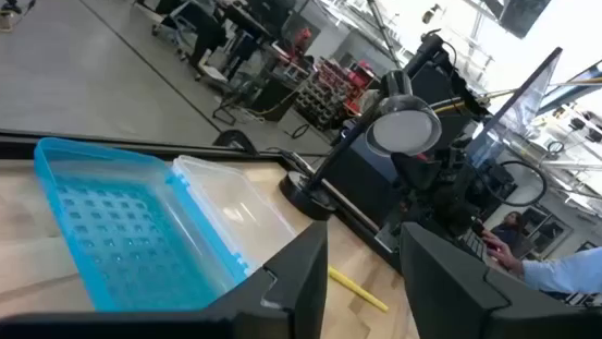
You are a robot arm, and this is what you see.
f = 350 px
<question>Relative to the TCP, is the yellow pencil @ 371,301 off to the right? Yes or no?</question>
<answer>Yes.</answer>
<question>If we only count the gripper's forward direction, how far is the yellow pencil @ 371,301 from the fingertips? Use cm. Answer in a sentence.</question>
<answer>Only counting the approach direction, the yellow pencil @ 371,301 is forward of the fingertip plane by 32.0 cm.</answer>
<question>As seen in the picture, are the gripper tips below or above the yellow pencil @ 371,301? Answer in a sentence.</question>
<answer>In the picture, the gripper tips are above the yellow pencil @ 371,301.</answer>
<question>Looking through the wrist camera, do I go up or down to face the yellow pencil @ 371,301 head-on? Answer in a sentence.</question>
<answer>Pointing the TCP at the yellow pencil @ 371,301 means moving it in the image down.</answer>
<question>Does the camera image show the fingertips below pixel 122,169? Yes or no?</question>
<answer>Yes.</answer>
